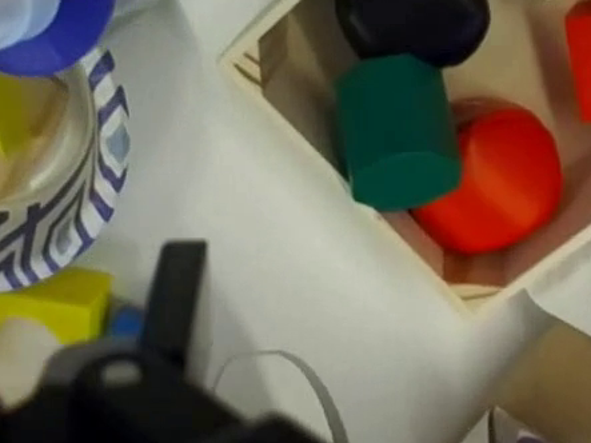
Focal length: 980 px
Of the small crate seen at (x=526, y=46) and the green block seen at (x=398, y=131), the camera is closer to the green block.
In camera coordinates, the surface at (x=226, y=259) has a depth of 42 centimetres.
The camera sees the surface at (x=300, y=366) at a depth of 43 centimetres.
Along the optical axis, the surface at (x=246, y=410) is offset behind the surface at (x=138, y=434) by 34 centimetres.
The camera depth at the surface at (x=59, y=123) is 40 centimetres.
The distance from the camera to the surface at (x=95, y=286) is 41 centimetres.
Measured point to point, the small crate seen at (x=526, y=46) and the green block seen at (x=398, y=131) are 8 centimetres apart.
